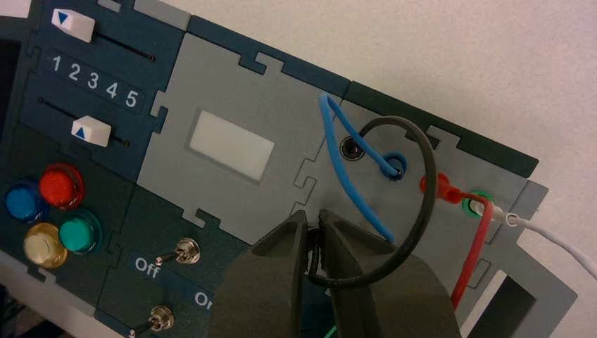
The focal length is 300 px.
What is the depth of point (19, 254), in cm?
21.9
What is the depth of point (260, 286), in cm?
7.2
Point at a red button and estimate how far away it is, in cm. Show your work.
Position in the image: (60, 182)
Endpoints: (61, 163), (61, 208)
Apparent span = 208 - 163 = 45 px
Actual span ≈ 3.0 cm
Depth = focal length · actual span / apparent span = 300 · 3.0 / 45 = 20.0 cm
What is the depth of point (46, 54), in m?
0.192
